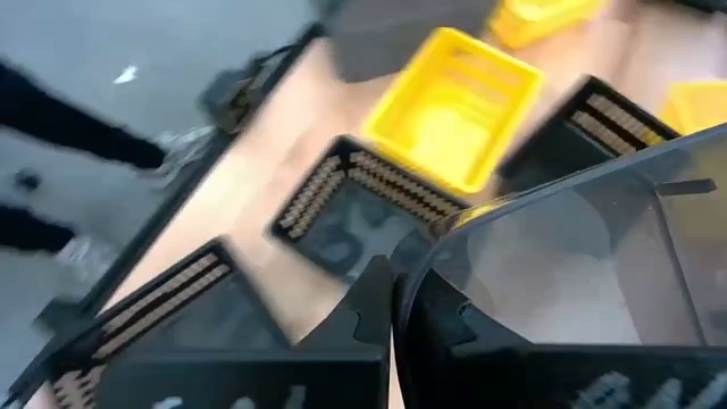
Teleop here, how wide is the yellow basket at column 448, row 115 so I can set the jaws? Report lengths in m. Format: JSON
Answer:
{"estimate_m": 0.116}
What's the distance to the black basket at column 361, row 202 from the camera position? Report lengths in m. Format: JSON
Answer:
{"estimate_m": 0.362}
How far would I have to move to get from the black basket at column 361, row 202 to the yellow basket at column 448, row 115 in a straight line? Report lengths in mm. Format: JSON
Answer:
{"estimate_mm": 138}
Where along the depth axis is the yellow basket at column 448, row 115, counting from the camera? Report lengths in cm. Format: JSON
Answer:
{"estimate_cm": 39.8}
